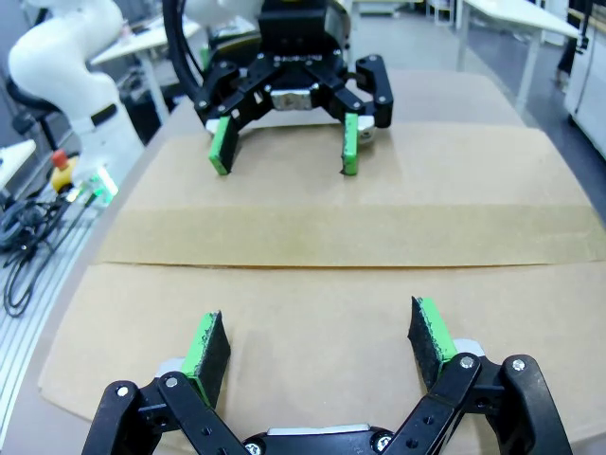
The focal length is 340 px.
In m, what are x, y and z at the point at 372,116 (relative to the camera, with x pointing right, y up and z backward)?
(0.048, 0.082, -0.227)

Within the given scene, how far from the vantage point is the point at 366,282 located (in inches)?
6.37

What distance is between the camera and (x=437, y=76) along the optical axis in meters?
0.574

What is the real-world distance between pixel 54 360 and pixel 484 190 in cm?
26.3

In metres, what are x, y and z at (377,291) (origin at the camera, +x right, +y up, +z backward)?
(0.034, -0.026, -0.154)

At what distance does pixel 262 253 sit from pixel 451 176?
0.406ft

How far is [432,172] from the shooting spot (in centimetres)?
20.4

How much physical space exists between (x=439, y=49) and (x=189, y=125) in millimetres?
3361

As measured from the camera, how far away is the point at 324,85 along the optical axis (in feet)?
0.767

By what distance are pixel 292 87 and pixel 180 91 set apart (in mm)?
1792

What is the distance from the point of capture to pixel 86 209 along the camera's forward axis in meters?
0.606

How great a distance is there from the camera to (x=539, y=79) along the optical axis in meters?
2.670

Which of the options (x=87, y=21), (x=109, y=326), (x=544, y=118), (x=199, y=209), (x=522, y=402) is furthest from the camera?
(x=544, y=118)

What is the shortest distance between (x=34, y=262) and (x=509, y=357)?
763mm

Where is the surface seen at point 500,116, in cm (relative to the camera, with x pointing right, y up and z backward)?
(31.0, 18.8, -46.2)

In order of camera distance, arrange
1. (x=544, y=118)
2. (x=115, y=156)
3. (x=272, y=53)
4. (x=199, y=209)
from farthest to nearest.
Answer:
(x=544, y=118)
(x=115, y=156)
(x=272, y=53)
(x=199, y=209)

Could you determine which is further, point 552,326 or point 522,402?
point 552,326

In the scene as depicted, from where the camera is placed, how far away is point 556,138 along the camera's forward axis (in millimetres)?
1942

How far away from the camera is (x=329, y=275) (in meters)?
0.172

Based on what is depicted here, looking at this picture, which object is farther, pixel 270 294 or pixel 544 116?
pixel 544 116

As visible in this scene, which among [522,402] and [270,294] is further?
[270,294]

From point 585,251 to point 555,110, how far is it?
3038mm

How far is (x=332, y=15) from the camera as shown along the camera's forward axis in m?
0.225
